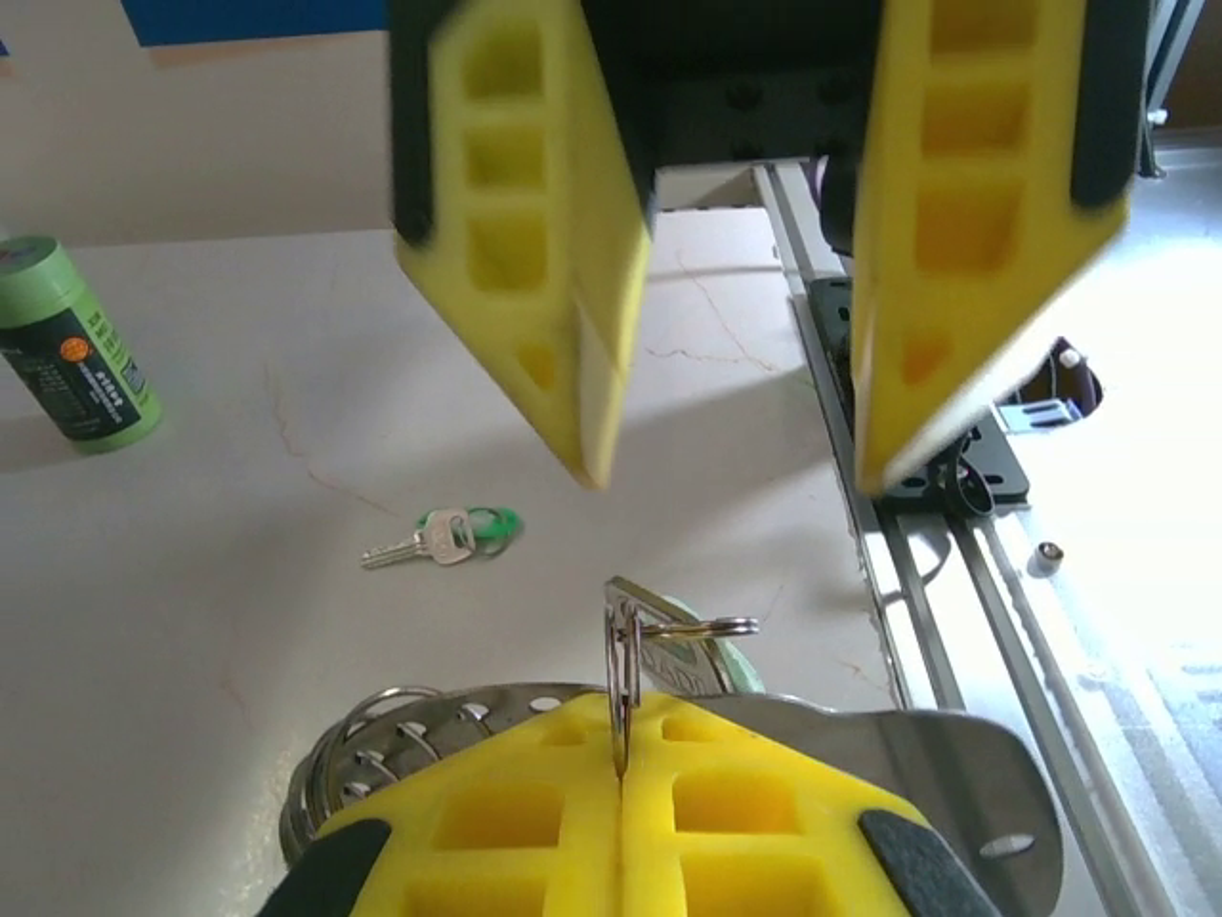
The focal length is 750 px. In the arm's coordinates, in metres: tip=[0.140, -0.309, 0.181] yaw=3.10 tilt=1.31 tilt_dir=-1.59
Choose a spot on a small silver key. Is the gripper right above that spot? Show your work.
Small silver key: at (447, 535)
Spot straight below the gripper: below the picture
Error right in the picture ≈ -0.093 m
Error up in the picture ≈ 0.189 m
Picture right, in the arm's axes = (cos(yaw), sin(yaw)) = (cos(3.10), sin(3.10)) = (-0.999, 0.042)
Picture up, in the arm's axes = (-sin(yaw), cos(yaw)) = (-0.042, -0.999)
Move = error right × picture right + error up × picture up = -0.093 × (-0.999, 0.042) + 0.189 × (-0.042, -0.999) = (0.085, -0.193) m
New position = tip + move = (0.140, -0.309) + (0.085, -0.193) = (0.225, -0.502) m
Distance to move = √(0.085² + (-0.193)²) = 0.211 m
Lined up (within 0.02 m)? 0.211 ≥ 0.02, so no
